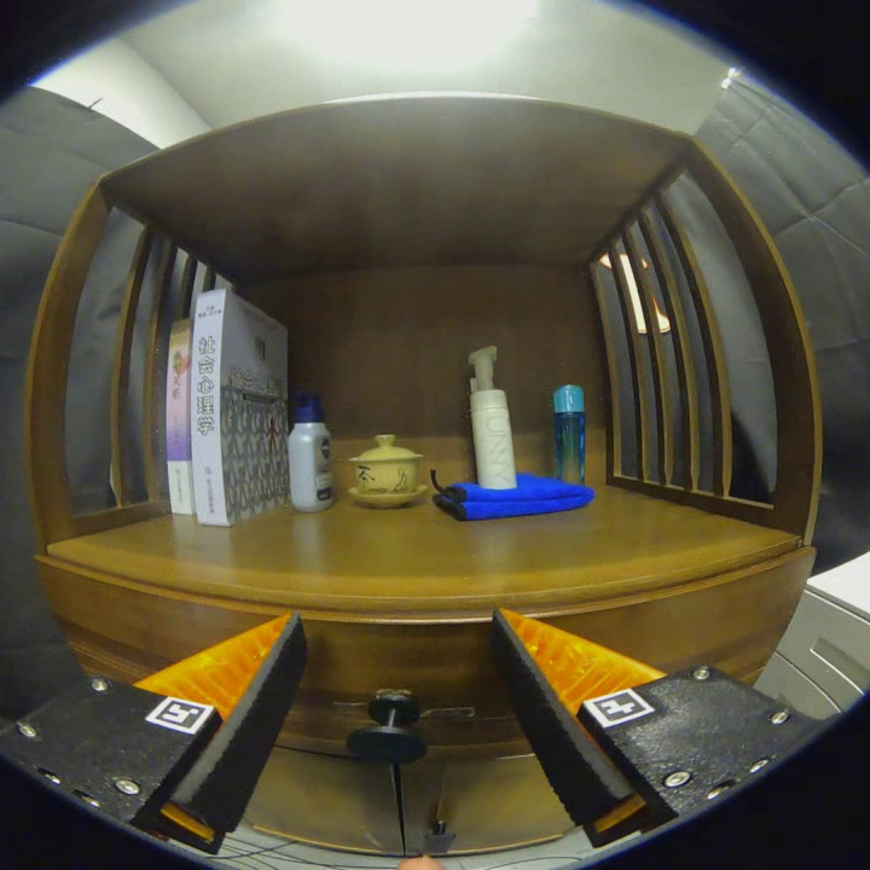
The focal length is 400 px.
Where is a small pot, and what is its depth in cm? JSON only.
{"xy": [388, 463], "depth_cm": 39.8}
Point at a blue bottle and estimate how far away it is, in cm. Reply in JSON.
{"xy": [566, 396], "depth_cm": 40.2}
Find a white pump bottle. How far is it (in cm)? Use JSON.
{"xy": [491, 406], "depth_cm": 42.6}
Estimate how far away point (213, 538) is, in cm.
27.8
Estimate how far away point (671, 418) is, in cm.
32.3
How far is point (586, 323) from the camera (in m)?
0.479
